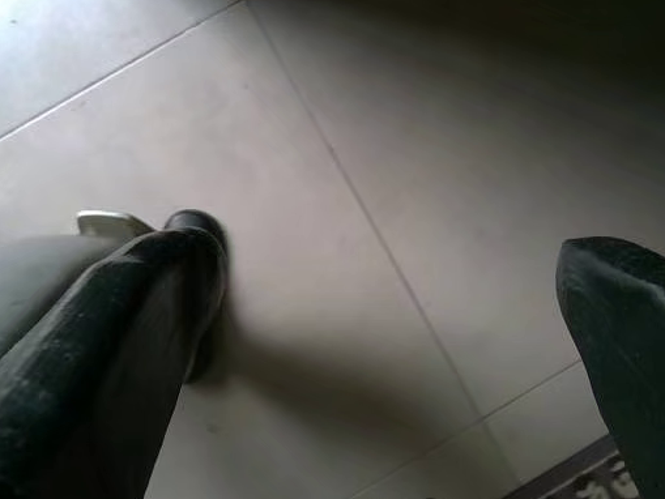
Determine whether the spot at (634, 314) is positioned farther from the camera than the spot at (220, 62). No
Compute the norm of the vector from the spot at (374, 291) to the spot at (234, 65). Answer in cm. Measured in 3D, the distance from the spot at (374, 291) to the spot at (234, 65) is 31.9 centimeters.
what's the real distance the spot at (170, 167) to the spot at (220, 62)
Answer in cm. Going straight from the spot at (170, 167) to the spot at (220, 62) covers 13.5 centimeters.
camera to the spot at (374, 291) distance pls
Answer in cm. The estimated depth of the spot at (374, 291) from the camera is 66.1 centimeters.
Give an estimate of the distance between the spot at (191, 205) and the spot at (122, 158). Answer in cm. The distance from the spot at (191, 205) to the spot at (122, 158) is 9.4 centimeters.
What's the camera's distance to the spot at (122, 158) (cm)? The spot at (122, 158) appears at a camera distance of 59.8 centimeters.
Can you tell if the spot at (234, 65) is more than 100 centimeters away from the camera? No
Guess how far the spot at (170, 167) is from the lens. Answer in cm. The distance between the lens and the spot at (170, 167) is 60.6 centimeters.
